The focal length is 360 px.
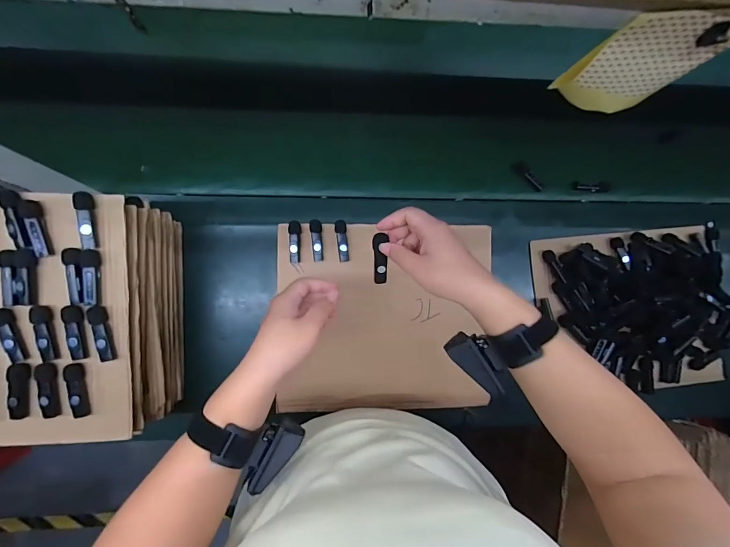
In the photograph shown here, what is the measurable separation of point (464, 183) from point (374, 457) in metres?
0.567

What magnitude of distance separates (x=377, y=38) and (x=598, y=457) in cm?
78.8

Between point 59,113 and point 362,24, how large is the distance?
1.815 feet

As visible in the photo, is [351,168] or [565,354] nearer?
[565,354]

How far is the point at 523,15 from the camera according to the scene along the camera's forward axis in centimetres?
23.5

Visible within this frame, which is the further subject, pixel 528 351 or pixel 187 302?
pixel 187 302

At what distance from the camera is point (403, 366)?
0.581m

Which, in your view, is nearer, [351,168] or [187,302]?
[187,302]

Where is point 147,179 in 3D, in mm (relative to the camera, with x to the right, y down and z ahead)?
(-385, -167, 636)

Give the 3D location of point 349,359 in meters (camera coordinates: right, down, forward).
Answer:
(-0.026, 0.140, 0.586)

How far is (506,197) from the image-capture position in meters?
0.642

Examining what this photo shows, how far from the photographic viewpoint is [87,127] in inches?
21.38

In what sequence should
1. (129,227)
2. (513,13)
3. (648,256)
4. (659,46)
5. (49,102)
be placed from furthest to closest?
(648,256), (49,102), (129,227), (659,46), (513,13)

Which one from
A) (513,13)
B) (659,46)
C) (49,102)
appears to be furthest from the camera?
(49,102)

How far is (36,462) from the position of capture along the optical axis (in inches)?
49.20

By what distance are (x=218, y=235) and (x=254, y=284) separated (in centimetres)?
10.3

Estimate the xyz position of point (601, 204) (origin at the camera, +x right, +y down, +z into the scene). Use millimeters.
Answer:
(451, -132, 684)

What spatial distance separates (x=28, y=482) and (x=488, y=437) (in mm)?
1541

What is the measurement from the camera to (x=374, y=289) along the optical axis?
1.942 feet

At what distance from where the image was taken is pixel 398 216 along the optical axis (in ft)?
1.304

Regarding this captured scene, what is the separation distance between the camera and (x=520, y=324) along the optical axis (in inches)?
13.24

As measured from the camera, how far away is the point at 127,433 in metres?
0.441

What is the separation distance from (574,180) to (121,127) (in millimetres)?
799
